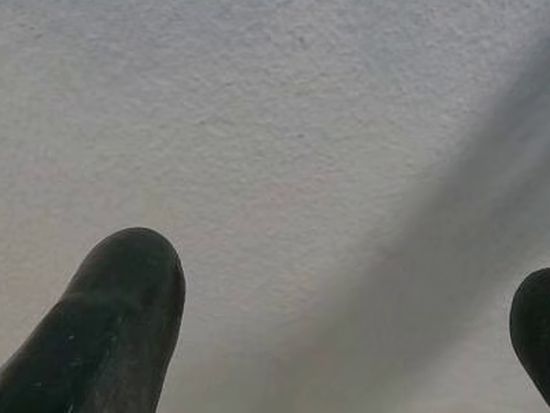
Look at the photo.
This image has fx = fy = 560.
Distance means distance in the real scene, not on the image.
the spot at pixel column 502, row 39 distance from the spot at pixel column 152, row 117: 109 mm
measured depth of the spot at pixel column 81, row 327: 69 mm
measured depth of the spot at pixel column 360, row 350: 267 mm
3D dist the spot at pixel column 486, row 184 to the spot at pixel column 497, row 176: 5 mm
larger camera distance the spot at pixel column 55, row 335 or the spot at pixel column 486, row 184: the spot at pixel column 486, row 184
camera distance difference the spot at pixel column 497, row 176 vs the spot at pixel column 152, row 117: 29 mm
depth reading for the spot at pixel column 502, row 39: 169 mm
